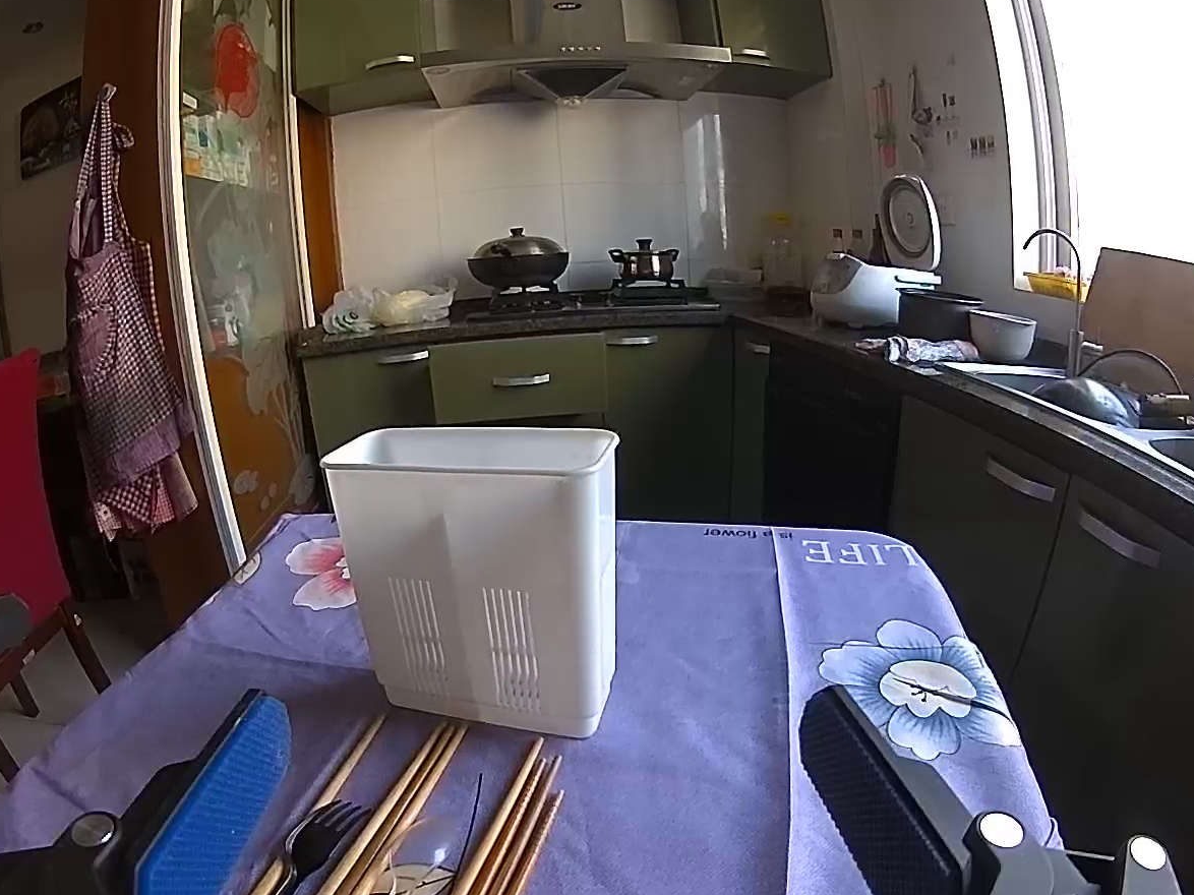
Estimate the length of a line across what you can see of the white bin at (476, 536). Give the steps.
Physical size ≈ 16.2 cm
Opposite edges: (466, 719), (470, 427)
Apparent size = √((470 − 466)² + (719 − 427)²) = 292 px
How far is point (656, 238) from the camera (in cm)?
208.9
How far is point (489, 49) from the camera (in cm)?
142.3
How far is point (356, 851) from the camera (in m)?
0.260
